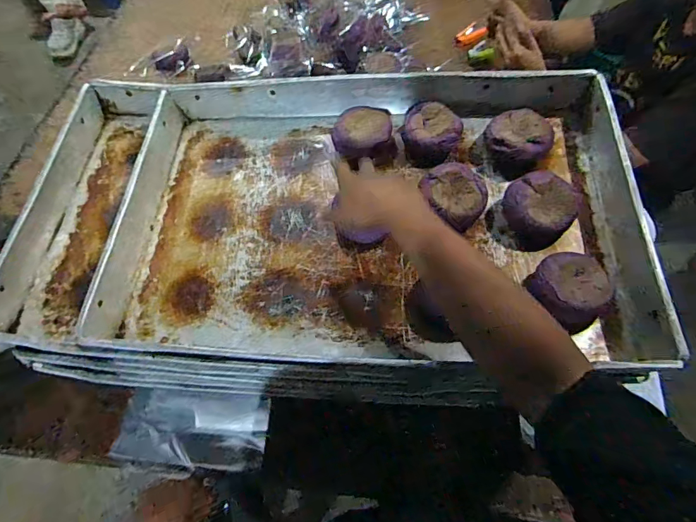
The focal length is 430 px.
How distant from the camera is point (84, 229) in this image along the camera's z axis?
1.948ft

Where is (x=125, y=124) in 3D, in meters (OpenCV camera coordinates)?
(-0.354, -0.218, 0.679)

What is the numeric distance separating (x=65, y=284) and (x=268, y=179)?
0.985ft

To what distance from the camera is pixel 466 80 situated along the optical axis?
59.4 cm

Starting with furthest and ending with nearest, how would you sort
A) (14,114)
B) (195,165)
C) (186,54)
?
(14,114), (186,54), (195,165)

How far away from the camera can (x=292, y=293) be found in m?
0.531

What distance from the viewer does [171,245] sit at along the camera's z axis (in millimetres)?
580

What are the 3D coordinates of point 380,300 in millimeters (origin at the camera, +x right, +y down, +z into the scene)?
(40, 48, 518)

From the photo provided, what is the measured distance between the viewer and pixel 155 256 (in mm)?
575

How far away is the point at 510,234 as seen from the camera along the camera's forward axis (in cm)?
53.7

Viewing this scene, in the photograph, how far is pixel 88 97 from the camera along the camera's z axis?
0.641 meters

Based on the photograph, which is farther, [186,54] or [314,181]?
[186,54]

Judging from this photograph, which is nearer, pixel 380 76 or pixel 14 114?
pixel 380 76

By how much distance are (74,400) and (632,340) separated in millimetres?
737

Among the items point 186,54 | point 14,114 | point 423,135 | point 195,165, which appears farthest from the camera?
point 14,114

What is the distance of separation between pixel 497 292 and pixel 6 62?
8.470 ft

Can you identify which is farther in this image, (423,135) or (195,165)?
(195,165)

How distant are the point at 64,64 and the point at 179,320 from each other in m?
2.065

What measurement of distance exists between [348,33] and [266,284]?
659mm

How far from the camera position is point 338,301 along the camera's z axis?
52.2 centimetres

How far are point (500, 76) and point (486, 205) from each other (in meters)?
0.183

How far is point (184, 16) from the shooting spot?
3.649 feet

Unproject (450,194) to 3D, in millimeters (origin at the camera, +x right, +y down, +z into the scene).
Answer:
(129, -83, 537)
